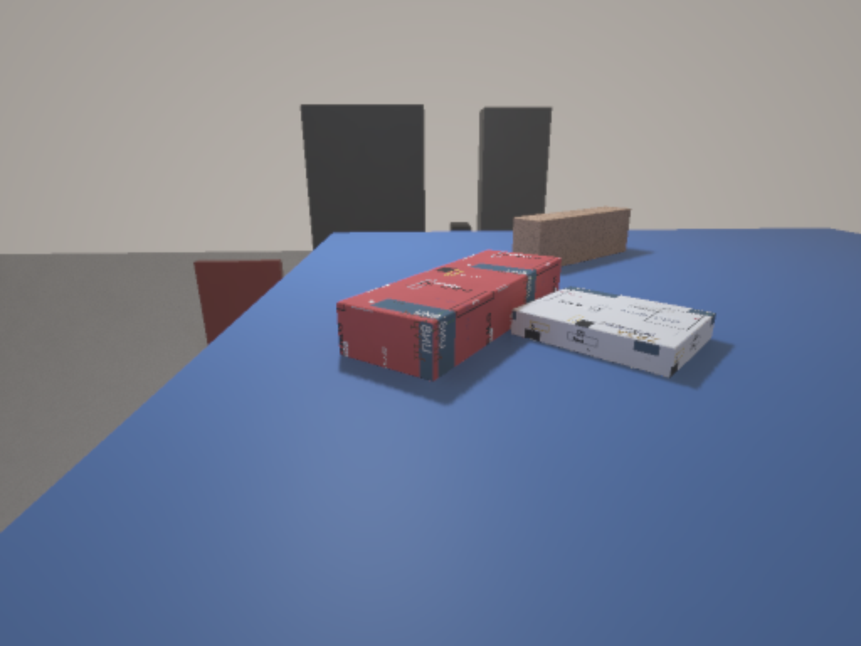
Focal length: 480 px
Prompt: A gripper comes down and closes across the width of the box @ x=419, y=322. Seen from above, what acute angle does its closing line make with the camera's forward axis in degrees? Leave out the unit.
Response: 56

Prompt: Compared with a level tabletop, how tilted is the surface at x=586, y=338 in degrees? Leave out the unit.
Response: 90

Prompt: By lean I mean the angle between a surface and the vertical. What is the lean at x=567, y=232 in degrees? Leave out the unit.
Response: 0

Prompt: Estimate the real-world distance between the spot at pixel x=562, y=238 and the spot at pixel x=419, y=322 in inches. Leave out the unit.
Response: 16.1

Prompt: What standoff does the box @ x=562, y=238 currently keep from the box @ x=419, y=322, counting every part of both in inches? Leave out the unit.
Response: 4.0

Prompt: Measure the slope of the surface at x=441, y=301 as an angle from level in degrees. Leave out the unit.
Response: 0

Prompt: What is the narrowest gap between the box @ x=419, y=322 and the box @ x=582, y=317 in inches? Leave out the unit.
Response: 0.2

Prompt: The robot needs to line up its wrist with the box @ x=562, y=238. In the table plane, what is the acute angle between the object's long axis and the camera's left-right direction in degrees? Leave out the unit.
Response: 39

